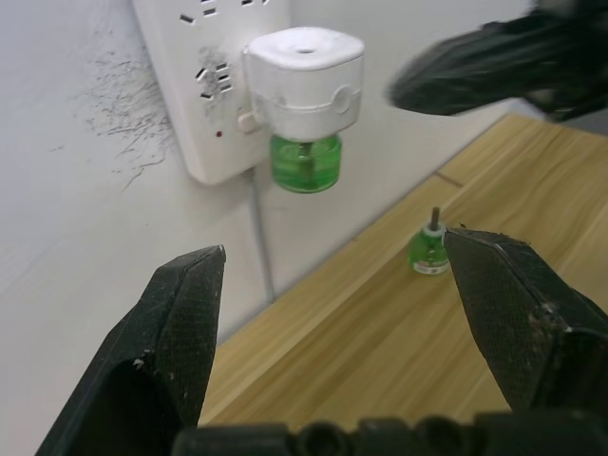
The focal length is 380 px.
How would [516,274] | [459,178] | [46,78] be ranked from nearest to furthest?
[516,274] < [46,78] < [459,178]

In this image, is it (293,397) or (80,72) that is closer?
(80,72)

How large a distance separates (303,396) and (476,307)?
268 millimetres

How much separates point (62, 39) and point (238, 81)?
3.29 inches

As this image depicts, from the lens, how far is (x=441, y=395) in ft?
1.023

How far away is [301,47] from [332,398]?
0.890 feet

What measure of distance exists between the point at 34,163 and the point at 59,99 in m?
0.034

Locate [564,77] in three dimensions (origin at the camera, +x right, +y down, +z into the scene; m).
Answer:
(0.108, -0.061, 0.151)

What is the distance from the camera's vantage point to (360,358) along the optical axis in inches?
13.57

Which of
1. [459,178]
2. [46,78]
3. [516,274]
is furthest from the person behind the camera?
[459,178]

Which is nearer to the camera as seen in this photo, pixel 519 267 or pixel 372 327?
pixel 519 267

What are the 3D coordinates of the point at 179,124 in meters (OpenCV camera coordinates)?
(-0.069, -0.057, 0.212)

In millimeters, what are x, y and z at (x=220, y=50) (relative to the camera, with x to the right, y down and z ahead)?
(-42, -92, 195)

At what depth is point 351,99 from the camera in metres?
0.193

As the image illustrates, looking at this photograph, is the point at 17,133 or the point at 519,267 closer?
the point at 519,267

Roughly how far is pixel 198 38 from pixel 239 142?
62 mm

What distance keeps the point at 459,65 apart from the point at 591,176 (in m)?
0.470

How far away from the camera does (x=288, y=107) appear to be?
188 millimetres

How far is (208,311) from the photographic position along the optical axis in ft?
0.281

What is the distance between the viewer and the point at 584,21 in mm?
142

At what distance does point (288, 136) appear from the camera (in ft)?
0.658

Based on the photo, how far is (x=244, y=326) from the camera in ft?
1.247

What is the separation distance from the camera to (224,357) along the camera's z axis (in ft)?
1.160
